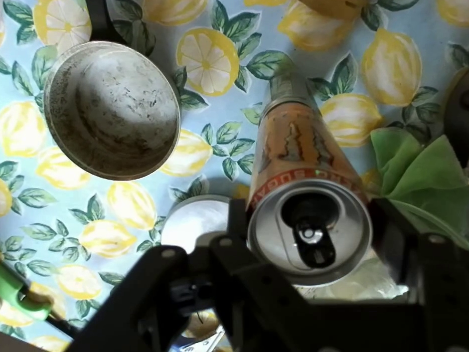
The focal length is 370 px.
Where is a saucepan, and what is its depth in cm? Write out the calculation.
Position in the image: (112, 112)
Edges: (51, 134), (149, 59)
Span in the image = sqrt((149 - 51)**2 + (134 - 59)**2) = 123 px
Physical span ~ 14.9 cm
Distance = focal length * physical span / span in the image = 370 * 14.9 / 123 = 44.8 cm
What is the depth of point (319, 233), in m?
0.156
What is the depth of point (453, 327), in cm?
7.6
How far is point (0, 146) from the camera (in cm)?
51.8
